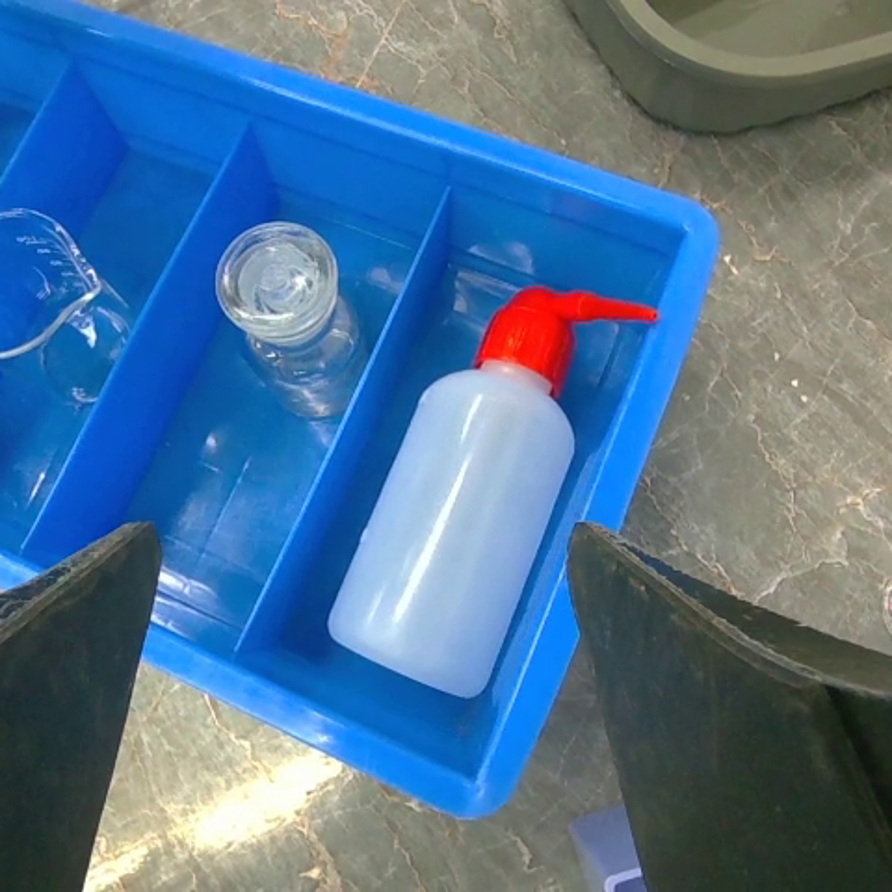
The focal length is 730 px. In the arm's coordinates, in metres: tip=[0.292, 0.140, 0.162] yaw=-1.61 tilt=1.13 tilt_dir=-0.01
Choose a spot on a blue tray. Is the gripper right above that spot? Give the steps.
Blue tray: pixel (157, 140)
Going straight down, the gripper lands at: (381, 584)
Offset right in the picture ≈ -0.099 m
Offset up in the picture ≈ 0.198 m
Picture right, in the arm's axes = (cos(yaw), sin(yaw)) = (cos(-1.61), sin(-1.61)) = (-0.039, -0.999)
Picture up, in the arm's axes = (-sin(yaw), cos(yaw)) = (0.999, -0.039)
Move = offset right * picture right + offset up * picture up = -0.099 * (-0.039, -0.999) + 0.198 * (0.999, -0.039) = (0.202, 0.091) m
Goal = tip + move = (0.292, 0.140) + (0.202, 0.091) = (0.494, 0.231) m
Distance to move = sqrt(0.202^2 + 0.091^2) = 0.222 m
Lined up (within 0.02 m)? 0.222 >= 0.02, so no
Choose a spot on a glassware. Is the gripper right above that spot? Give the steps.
Glassware: pixel (15, 288)
Going straight down, the gripper lands at: (381, 584)
Offset right in the picture ≈ -0.155 m
Offset up in the picture ≈ 0.127 m
Picture right, in the arm's axes = (cos(yaw), sin(yaw)) = (cos(-1.61), sin(-1.61)) = (-0.039, -0.999)
Picture up, in the arm's axes = (-sin(yaw), cos(yaw)) = (0.999, -0.039)
Move = offset right * picture right + offset up * picture up = -0.155 * (-0.039, -0.999) + 0.127 * (0.999, -0.039) = (0.133, 0.150) m
Goal = tip + move = (0.292, 0.140) + (0.133, 0.150) = (0.425, 0.290) m
Distance to move = sqrt(0.133^2 + 0.150^2) = 0.200 m
Lined up (within 0.02 m)? 0.200 >= 0.02, so no
